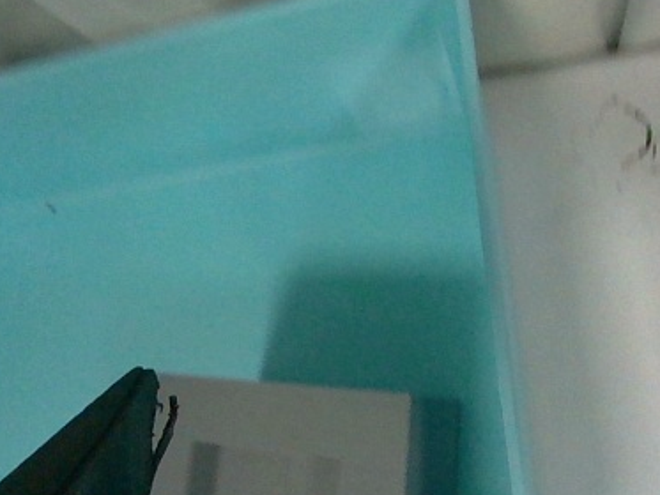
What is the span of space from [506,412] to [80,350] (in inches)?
9.38

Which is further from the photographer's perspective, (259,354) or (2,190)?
(2,190)

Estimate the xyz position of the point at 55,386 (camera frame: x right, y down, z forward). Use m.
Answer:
(-0.133, 0.067, 0.352)

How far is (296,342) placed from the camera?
1.019 ft

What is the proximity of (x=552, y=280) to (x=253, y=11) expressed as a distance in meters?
0.154

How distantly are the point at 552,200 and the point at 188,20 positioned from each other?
6.30 inches

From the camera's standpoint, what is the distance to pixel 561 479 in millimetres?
262

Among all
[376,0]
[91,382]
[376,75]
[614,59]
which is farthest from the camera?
[91,382]

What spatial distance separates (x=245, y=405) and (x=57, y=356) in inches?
6.66

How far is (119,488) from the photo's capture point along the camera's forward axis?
0.089 meters

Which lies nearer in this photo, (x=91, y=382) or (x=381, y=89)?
(x=381, y=89)

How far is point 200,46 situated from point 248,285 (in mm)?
117

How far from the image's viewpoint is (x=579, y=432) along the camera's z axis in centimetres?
26.4

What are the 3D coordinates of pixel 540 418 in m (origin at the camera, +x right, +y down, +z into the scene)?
(0.081, 0.066, 0.270)

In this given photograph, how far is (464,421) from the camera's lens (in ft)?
0.906

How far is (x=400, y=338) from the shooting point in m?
0.294

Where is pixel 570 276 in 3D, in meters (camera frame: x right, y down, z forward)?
(0.096, 0.012, 0.278)

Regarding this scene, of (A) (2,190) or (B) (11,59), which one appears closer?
(B) (11,59)

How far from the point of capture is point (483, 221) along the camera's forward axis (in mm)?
200

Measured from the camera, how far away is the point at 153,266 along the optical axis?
0.349 metres

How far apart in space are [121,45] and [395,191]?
5.04 inches

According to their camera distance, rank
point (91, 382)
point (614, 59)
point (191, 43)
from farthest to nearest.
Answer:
point (91, 382) > point (614, 59) > point (191, 43)

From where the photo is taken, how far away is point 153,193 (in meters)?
0.358
